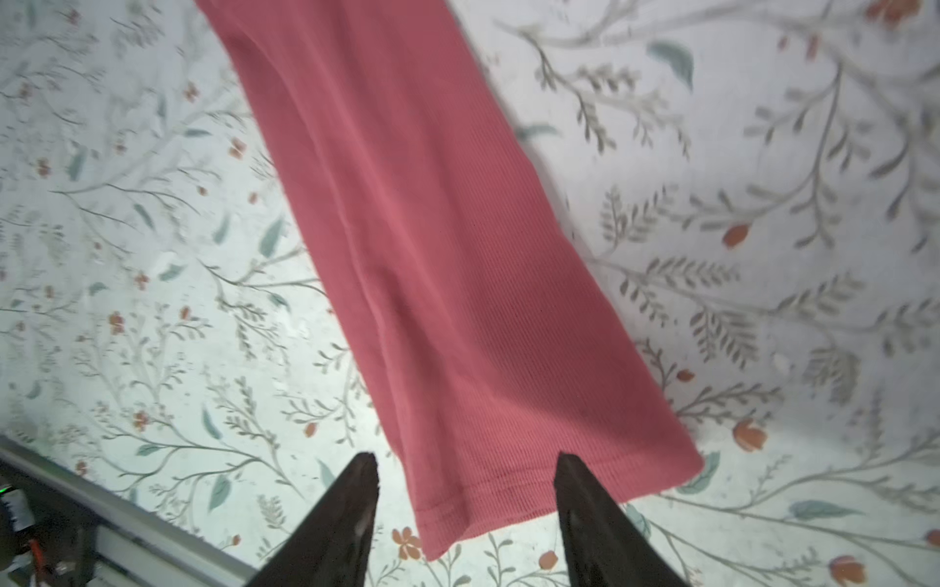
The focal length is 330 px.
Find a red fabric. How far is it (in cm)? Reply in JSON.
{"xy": [501, 363], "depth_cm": 15.9}
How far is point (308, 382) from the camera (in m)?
0.209
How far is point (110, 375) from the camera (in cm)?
27.1
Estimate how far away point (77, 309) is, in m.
0.284
